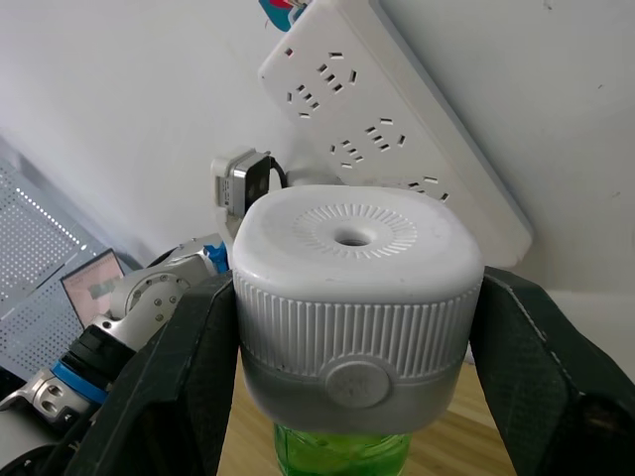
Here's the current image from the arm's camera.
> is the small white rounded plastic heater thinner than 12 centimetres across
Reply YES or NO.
YES.
